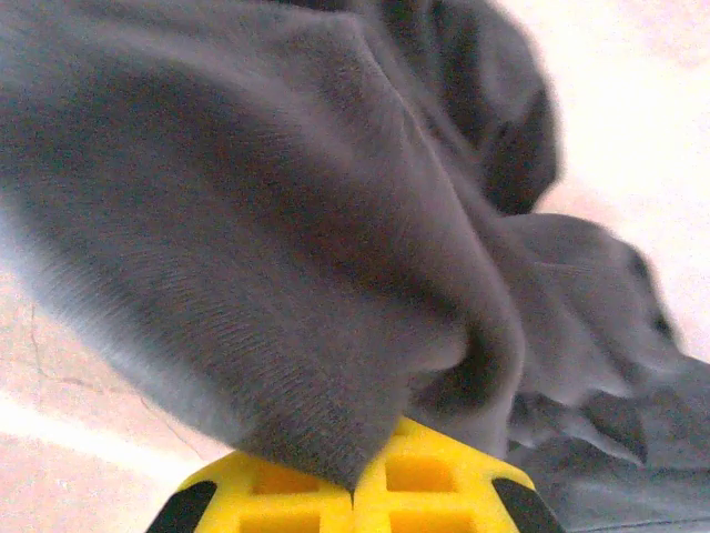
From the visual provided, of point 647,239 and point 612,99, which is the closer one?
point 612,99

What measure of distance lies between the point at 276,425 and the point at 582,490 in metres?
0.309

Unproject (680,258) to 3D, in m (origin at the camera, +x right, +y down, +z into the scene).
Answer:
(0.247, -0.007, 0.320)

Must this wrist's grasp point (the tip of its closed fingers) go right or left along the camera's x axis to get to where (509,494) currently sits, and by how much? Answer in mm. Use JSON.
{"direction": "right", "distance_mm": 21}

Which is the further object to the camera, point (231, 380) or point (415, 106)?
point (415, 106)

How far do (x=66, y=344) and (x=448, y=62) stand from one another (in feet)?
0.653

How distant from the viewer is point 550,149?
218mm

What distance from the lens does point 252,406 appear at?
0.198ft

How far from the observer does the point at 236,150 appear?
0.266 feet

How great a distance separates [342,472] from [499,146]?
187 mm

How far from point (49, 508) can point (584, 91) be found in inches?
12.95

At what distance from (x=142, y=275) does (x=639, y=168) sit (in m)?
0.315

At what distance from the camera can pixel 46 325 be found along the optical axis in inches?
6.27

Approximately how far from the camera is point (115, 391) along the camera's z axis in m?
0.175

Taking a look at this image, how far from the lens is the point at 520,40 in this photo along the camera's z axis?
205mm

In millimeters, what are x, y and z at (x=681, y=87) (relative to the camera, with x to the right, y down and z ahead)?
(215, -117, 279)

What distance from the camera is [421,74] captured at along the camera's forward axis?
0.195 metres

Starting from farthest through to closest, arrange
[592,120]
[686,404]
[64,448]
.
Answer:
[686,404]
[592,120]
[64,448]

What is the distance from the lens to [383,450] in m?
0.071

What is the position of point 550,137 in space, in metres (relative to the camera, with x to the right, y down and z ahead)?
(0.101, -0.065, 0.216)

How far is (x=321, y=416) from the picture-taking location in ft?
0.213

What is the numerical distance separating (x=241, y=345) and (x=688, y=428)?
1.113 ft

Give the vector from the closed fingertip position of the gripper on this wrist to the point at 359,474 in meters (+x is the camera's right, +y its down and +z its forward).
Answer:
(0.001, -0.005, -0.029)

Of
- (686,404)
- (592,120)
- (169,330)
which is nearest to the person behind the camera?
(169,330)

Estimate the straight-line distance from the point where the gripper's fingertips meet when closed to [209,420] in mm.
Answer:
41

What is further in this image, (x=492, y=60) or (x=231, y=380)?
(x=492, y=60)

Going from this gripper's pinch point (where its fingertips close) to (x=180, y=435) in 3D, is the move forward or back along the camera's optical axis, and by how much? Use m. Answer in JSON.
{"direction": "forward", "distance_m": 0.096}
